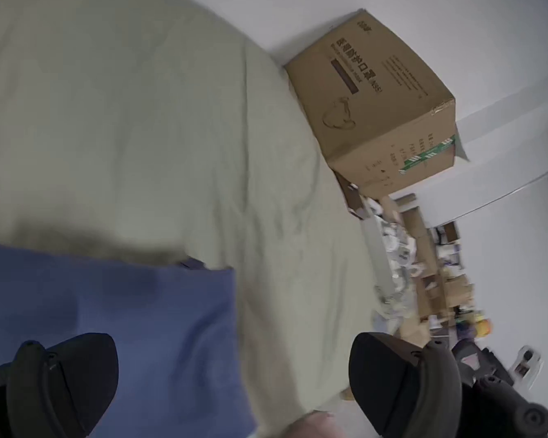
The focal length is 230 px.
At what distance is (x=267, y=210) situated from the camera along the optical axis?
357 mm

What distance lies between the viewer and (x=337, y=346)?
0.398 m

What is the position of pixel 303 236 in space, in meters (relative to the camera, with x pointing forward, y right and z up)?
(0.422, 0.055, -0.031)

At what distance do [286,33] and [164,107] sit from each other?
88.9 cm

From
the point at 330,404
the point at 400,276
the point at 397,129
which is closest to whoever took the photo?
the point at 330,404

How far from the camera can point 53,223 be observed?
0.123 meters

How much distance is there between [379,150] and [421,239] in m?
1.222

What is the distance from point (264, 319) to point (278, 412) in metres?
0.134

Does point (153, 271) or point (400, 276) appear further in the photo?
point (400, 276)

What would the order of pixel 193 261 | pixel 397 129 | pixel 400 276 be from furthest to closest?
pixel 400 276 > pixel 397 129 > pixel 193 261

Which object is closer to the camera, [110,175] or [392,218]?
[110,175]

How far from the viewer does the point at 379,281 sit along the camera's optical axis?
0.742 meters

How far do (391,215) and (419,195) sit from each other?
1961 millimetres

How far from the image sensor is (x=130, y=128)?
0.678 feet

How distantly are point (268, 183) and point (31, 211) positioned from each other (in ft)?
1.087

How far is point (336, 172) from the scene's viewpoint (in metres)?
0.800

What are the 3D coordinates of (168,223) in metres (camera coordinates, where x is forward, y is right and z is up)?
(0.212, -0.103, -0.004)

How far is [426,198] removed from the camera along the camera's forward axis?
2.733 meters

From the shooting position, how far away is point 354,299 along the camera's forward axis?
0.534m

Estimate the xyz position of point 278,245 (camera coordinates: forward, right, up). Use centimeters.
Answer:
(34.8, 0.8, -4.0)

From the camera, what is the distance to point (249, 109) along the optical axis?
0.437 m

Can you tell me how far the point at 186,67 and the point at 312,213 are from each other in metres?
0.371

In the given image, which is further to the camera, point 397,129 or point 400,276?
point 400,276
